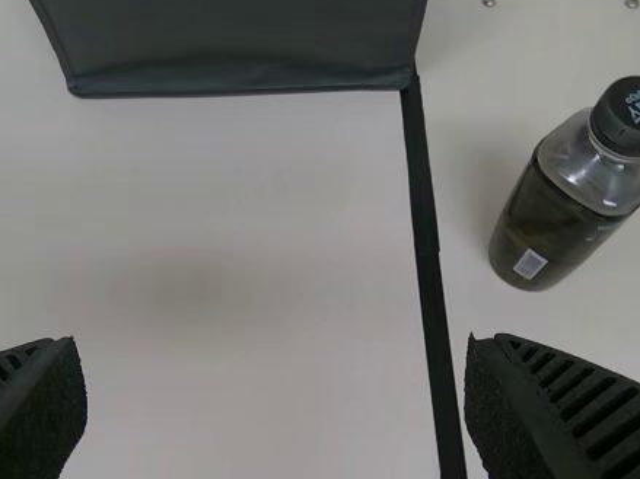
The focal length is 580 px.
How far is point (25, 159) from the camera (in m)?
0.463
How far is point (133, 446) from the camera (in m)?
0.376
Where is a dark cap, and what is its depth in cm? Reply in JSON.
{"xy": [633, 118], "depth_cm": 28.7}
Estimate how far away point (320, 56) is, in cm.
46.6
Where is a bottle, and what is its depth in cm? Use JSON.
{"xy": [595, 169], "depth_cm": 31.2}
